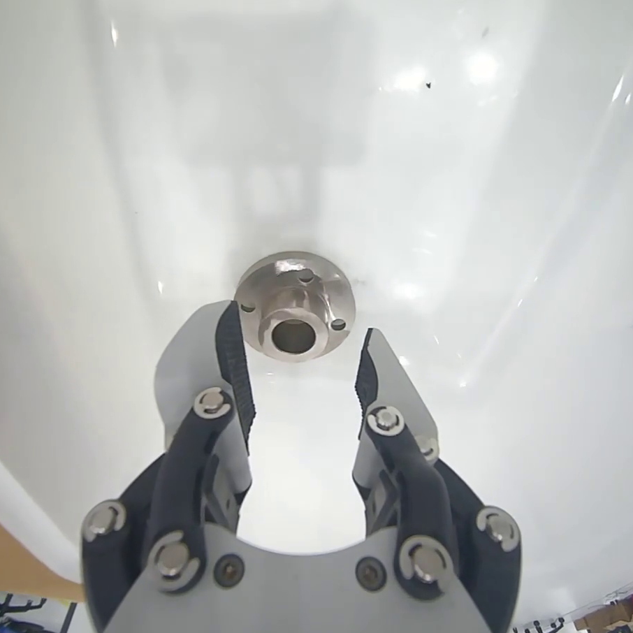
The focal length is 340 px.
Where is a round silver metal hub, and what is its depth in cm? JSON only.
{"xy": [295, 307], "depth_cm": 13.3}
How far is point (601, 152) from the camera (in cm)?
11.6
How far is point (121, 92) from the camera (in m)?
0.11
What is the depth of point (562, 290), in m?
0.15
